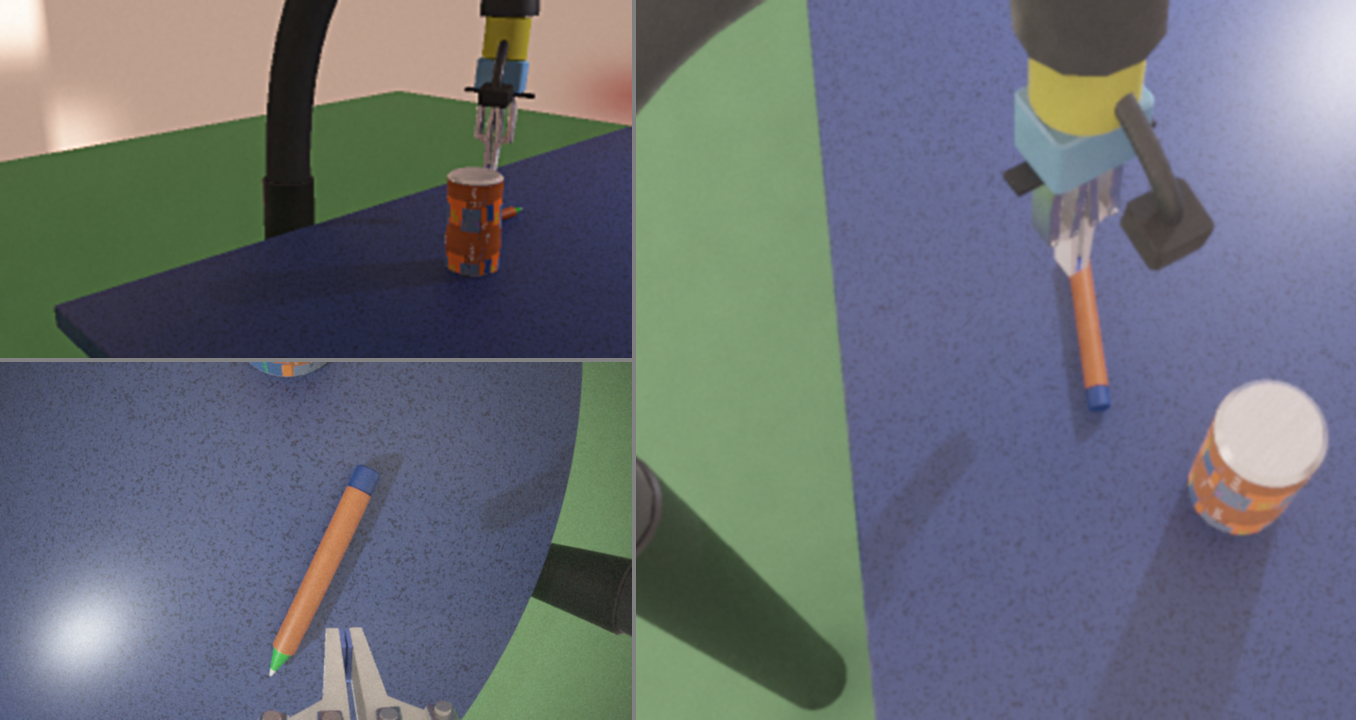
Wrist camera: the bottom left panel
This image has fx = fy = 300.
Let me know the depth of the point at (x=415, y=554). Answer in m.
0.190 metres.
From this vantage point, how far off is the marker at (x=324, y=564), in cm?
17.1 centimetres.
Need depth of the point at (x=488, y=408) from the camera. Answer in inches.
7.1 inches.
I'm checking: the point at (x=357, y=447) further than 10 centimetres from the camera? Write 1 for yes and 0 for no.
1
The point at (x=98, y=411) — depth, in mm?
164 millimetres.
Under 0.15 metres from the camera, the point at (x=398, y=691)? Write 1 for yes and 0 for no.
0
